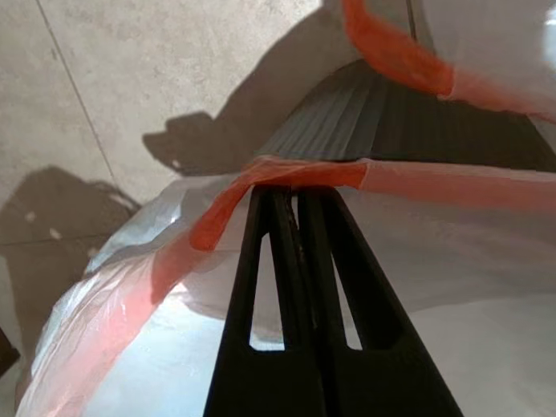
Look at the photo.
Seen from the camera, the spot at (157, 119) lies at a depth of 46.9 centimetres.
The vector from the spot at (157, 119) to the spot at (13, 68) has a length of 15.9 centimetres.
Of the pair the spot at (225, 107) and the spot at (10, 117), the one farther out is the spot at (10, 117).
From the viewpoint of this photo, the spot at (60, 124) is 50.8 centimetres away.
